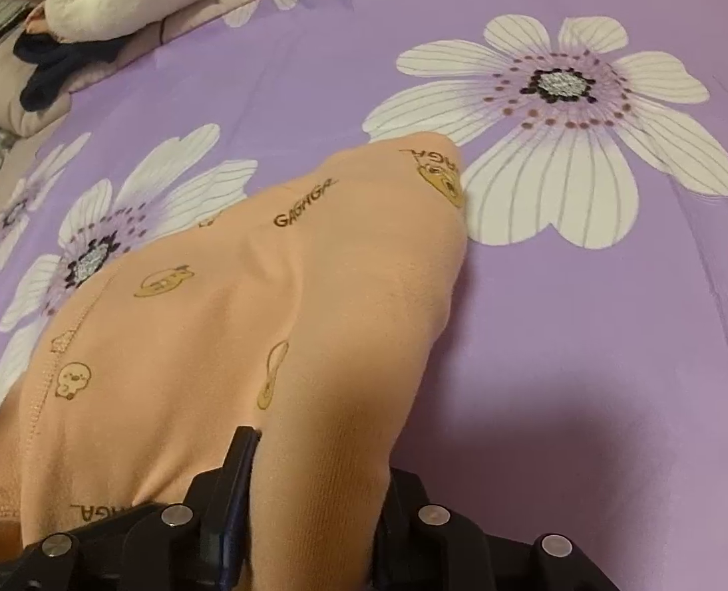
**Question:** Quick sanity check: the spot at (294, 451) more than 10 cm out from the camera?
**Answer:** no

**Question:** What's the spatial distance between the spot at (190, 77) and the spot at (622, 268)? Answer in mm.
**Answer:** 433 mm

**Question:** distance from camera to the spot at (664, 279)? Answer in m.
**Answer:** 0.131 m

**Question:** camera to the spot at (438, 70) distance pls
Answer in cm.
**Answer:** 24.7 cm

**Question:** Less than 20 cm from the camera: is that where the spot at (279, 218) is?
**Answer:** yes

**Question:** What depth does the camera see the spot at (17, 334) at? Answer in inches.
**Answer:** 9.0 in

